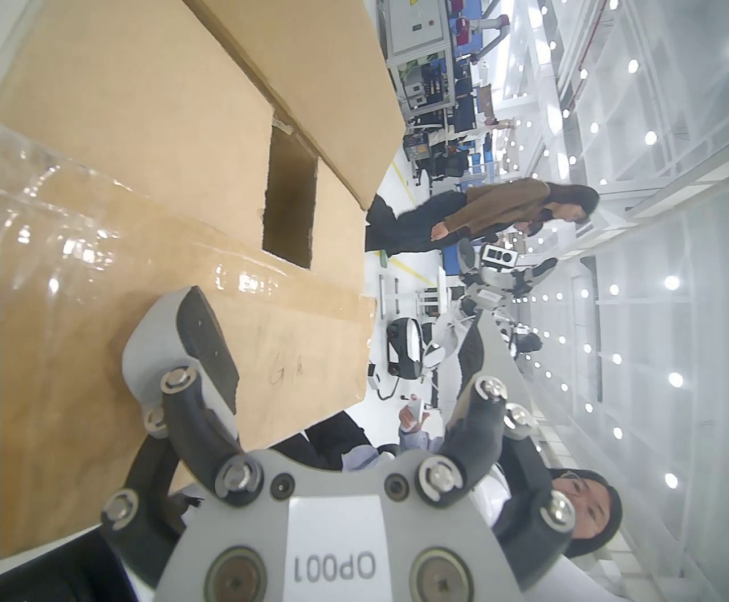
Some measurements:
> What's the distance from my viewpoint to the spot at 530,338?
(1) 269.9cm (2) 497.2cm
1
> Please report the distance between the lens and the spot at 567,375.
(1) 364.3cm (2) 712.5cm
2
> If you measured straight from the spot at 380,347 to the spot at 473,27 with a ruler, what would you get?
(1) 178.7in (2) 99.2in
1
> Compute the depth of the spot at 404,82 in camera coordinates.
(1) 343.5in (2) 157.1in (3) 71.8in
2
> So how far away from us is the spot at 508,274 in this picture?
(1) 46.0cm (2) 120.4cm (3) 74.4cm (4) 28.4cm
1
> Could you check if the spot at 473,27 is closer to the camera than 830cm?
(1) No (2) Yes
2
